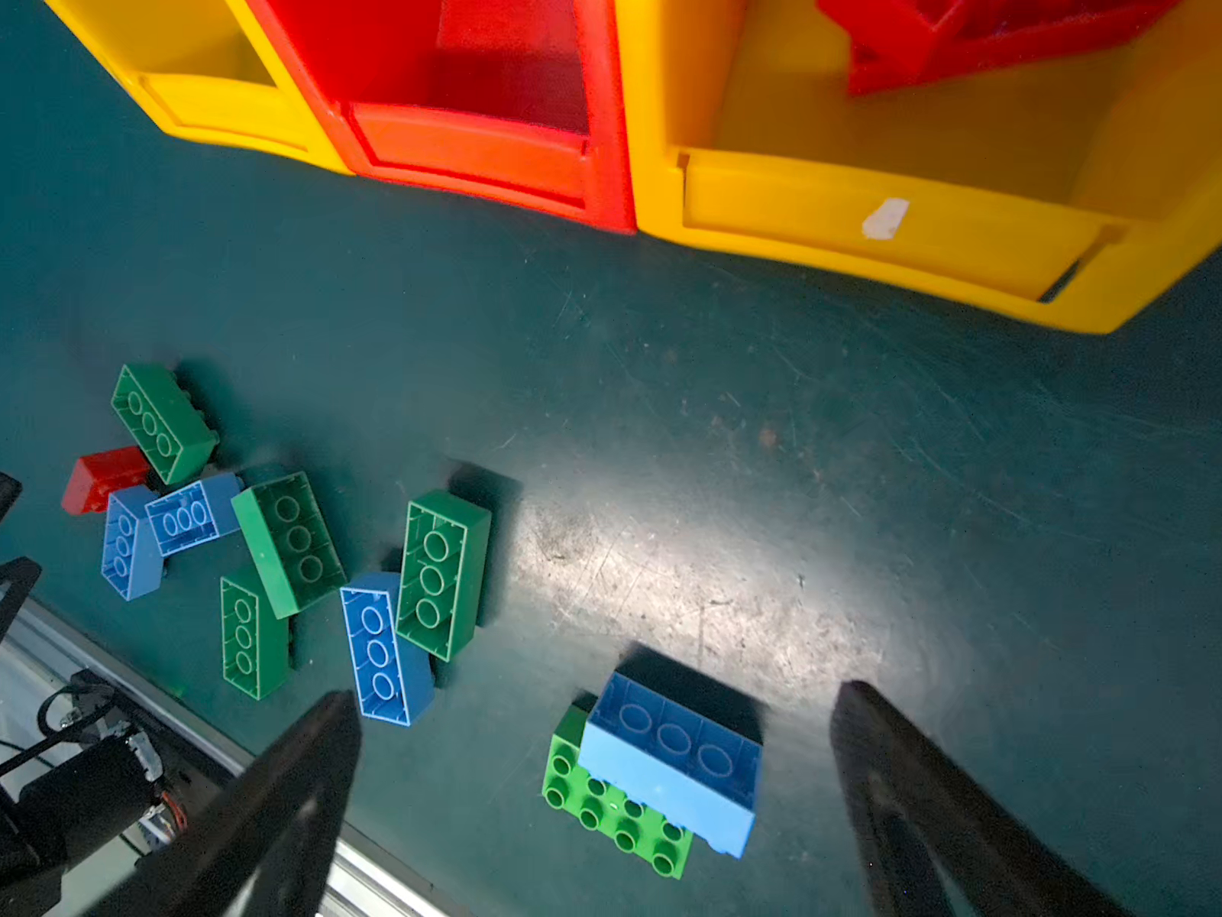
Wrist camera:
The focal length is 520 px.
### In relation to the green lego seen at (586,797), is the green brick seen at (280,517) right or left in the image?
Left.

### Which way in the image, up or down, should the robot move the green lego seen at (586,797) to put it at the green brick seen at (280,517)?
Up.

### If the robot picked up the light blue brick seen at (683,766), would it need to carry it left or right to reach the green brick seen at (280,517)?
Left.

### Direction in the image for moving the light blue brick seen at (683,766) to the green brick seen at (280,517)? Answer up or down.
Up.

